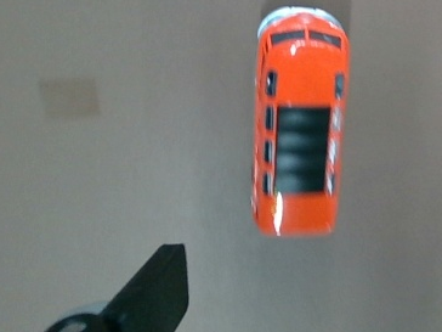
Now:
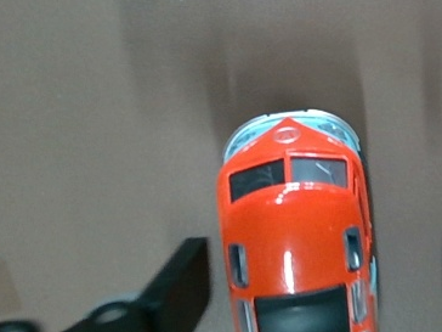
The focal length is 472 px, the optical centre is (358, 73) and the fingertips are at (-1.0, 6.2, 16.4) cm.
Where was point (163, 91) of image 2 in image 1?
out of view
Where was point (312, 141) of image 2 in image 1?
[321, 24]
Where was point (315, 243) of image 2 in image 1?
[319, 78]
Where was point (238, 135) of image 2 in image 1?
[270, 15]
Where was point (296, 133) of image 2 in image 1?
[311, 18]
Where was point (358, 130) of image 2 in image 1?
[344, 29]
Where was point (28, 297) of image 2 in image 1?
[105, 104]
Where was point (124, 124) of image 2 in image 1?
out of view
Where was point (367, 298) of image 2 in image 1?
[341, 119]
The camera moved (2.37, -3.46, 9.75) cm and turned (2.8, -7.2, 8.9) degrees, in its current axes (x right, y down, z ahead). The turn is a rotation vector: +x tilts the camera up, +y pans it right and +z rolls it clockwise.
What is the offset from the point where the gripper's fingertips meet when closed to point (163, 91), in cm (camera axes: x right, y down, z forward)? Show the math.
In image 1: out of view, so can't triangulate
Depth by eye ≈ 17.2 cm
Right of the camera = (x - centre x) · depth / focal length = (163 - 358) · 17.2 / 472 = -7.1 cm
Down from the camera = (y - centre y) · depth / focal length = (91 - 73) · 17.2 / 472 = 0.7 cm
Offset = (right, down, depth) - fingertips = (-7.1, 0.7, 17.2) - (-1.0, 6.2, 16.4) = (-6.1, -5.5, 0.8) cm
Between the fingers? no
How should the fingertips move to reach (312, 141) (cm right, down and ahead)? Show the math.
In image 1: (321, 24)
Lens distortion: small
Corrected for the turn = (321, 24) rotated by (-2.8, 7.2, -8.9) degrees = (375, 49)
Disparity in y = 49 - 141 = -92 px
Pixels from centre = 49 - 73 = -24 px
Depth = (focal length · move down - pixels from centre · move ahead) / disparity = (472 · (-3.46) - (-24) · 9.75) / (-92) = (-1633.12 - (-234)) / (-92) = -1399.12 / (-92) = 15.2 cm
Right of the camera = (x - centre x) · depth / focal length = (312 - 358) · 15.2 / 472 = -1.5 cm
Down from the camera = (y - centre y) · depth / focal length = (141 - 73) · 15.2 / 472 = 2.2 cm
Offset = (right, down, depth) - fingertips = (-1.5, 2.2, 15.2) - (-1.0, 6.2, 16.4) = (-0.5, -4.0, -1.2) cm
Between the fingers? no
